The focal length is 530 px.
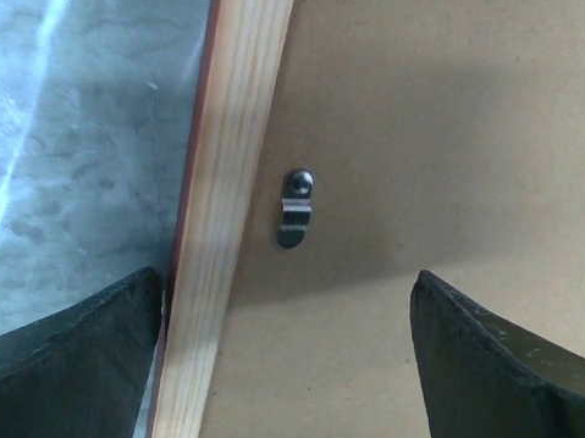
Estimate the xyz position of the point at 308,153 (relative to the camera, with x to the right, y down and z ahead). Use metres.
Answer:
(0.004, -0.018, 0.140)

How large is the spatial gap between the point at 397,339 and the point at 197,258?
0.263ft

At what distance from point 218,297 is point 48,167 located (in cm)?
5.7

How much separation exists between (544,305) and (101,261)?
0.496 feet

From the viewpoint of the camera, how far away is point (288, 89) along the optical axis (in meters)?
0.13

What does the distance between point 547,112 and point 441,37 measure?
0.04m

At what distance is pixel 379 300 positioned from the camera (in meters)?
0.17

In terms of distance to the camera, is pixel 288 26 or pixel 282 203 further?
pixel 282 203

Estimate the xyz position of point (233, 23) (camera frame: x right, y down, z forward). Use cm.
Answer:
(-1.3, -4.3, 11.7)

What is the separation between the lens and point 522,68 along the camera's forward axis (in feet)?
0.46

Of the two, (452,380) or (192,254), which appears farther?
(192,254)

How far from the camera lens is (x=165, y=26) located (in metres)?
0.12

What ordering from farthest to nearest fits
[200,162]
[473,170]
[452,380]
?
[473,170]
[200,162]
[452,380]

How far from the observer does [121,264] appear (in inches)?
5.82

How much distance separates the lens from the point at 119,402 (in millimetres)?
118

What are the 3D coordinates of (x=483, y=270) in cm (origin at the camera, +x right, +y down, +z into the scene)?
(6.4, 1.7, 17.4)

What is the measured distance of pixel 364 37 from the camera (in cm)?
12.8

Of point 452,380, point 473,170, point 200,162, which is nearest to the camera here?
point 452,380

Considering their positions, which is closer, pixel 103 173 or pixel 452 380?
pixel 452 380

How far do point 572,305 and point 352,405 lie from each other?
89 mm

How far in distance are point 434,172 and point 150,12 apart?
8.6 centimetres

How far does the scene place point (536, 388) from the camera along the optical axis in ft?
0.23

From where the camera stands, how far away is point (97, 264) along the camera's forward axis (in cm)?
14.6
